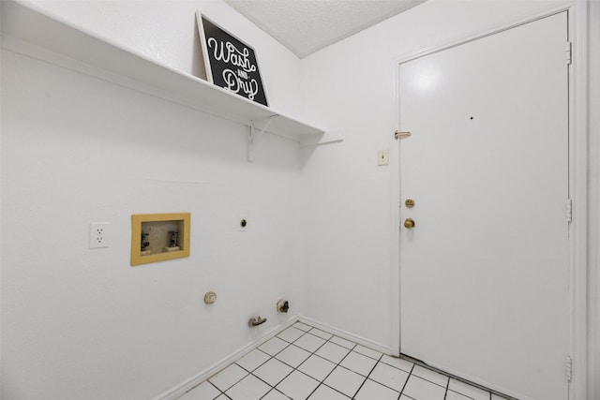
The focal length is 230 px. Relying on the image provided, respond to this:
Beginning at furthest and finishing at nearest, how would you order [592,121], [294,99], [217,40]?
[294,99] > [217,40] > [592,121]

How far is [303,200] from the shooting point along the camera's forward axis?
221cm

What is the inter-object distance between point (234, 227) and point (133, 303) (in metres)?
0.69

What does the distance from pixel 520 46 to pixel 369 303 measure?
184 centimetres

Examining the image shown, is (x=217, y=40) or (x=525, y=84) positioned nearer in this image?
(x=525, y=84)

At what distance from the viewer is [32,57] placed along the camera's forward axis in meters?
0.91

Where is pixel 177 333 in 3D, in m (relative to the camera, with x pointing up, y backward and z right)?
(-0.76, -1.33, -0.70)

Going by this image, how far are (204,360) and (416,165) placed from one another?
6.12ft

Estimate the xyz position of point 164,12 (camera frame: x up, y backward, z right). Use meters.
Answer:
(1.03, -1.28, -0.74)

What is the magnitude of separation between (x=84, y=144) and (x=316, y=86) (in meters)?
1.74

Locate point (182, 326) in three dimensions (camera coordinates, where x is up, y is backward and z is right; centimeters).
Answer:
(-73, -135, -68)

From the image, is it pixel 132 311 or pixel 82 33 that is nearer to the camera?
pixel 82 33

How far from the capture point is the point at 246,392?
1332mm

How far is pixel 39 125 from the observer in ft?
3.07

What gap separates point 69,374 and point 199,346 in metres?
0.59

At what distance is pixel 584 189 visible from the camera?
112cm

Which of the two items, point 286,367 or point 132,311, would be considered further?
point 286,367

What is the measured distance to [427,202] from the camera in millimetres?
1558

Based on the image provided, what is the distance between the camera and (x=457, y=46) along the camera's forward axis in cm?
146

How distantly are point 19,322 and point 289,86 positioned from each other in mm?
2170

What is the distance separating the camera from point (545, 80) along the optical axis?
4.00 feet

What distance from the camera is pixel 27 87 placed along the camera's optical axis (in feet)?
2.98

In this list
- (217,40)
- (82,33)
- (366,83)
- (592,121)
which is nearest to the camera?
(82,33)
